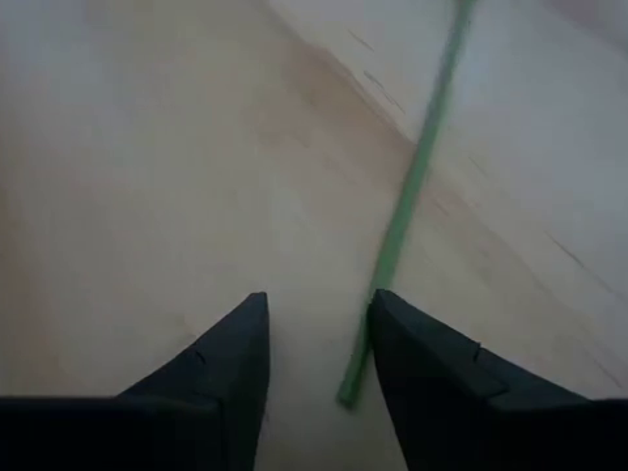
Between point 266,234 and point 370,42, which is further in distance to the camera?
point 370,42

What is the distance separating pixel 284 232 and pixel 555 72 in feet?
0.436

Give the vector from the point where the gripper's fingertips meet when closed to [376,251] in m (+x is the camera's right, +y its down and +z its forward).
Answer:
(0.016, -0.014, 0.020)

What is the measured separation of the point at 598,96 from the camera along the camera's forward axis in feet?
0.562

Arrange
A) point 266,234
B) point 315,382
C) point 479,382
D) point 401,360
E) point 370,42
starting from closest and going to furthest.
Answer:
1. point 479,382
2. point 401,360
3. point 315,382
4. point 266,234
5. point 370,42

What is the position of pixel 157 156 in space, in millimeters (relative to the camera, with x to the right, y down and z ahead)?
(-54, -27, 143)

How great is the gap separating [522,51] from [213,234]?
0.151 m

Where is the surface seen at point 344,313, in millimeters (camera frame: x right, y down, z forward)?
(8, 22, 119)

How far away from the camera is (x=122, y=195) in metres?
0.134

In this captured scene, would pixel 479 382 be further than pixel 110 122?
No

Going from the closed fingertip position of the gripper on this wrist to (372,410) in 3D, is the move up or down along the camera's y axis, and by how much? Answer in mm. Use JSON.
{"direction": "down", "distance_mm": 24}

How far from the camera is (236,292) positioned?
120 millimetres

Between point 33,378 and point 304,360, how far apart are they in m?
0.070

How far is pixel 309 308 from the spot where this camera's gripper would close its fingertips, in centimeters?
1.0

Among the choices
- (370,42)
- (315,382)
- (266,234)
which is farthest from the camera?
(370,42)

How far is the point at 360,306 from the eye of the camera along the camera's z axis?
120 millimetres

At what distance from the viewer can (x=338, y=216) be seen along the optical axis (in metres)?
0.135

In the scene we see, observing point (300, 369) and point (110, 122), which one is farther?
point (110, 122)

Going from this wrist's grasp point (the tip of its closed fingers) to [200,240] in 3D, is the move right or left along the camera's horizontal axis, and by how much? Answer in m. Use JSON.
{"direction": "left", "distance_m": 0.037}

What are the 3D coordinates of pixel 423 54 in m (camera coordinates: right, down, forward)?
(0.045, -0.075, 0.179)

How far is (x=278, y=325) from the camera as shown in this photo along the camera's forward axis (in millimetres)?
115

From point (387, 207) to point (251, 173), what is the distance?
4.6cm

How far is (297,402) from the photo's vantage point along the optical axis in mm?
106

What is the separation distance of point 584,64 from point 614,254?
9.1 centimetres

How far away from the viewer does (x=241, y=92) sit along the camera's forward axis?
0.161 meters

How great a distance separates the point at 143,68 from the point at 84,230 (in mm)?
77

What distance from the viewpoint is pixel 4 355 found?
10.5 centimetres
